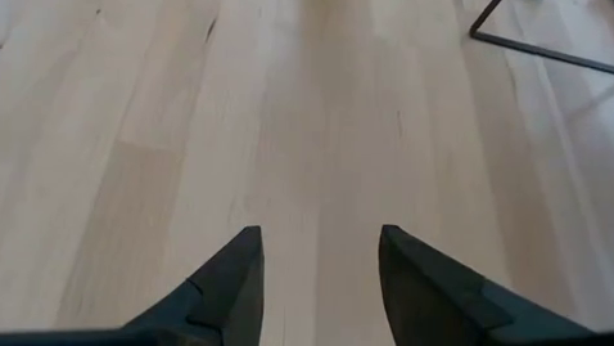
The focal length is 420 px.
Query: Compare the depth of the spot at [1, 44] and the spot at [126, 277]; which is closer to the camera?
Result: spot at [126, 277]
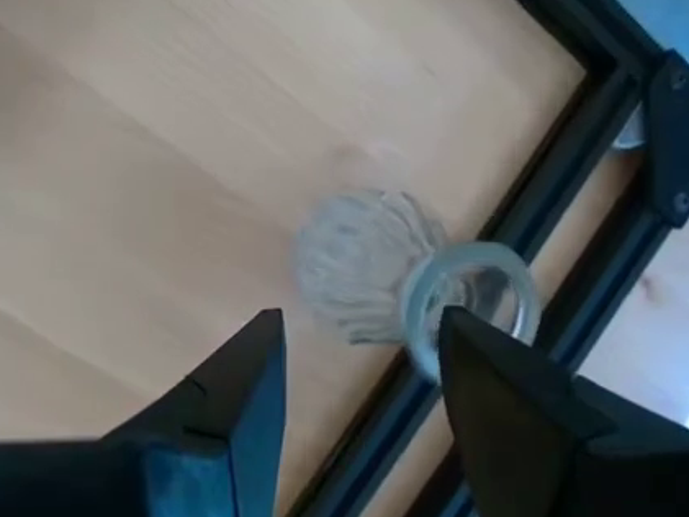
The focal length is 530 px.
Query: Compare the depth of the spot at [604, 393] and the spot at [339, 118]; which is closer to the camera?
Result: spot at [604, 393]
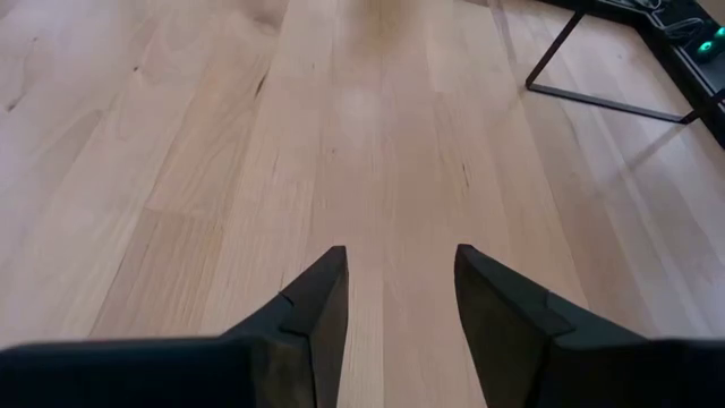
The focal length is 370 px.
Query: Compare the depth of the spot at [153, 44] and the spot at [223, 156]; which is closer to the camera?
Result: spot at [223, 156]
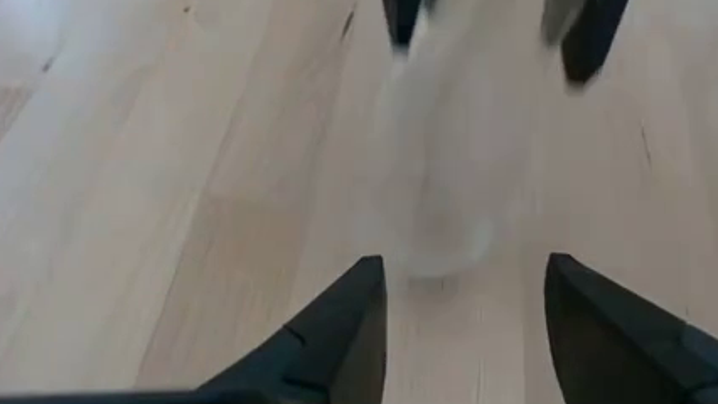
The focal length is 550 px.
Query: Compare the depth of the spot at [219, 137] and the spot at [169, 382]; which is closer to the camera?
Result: spot at [169, 382]
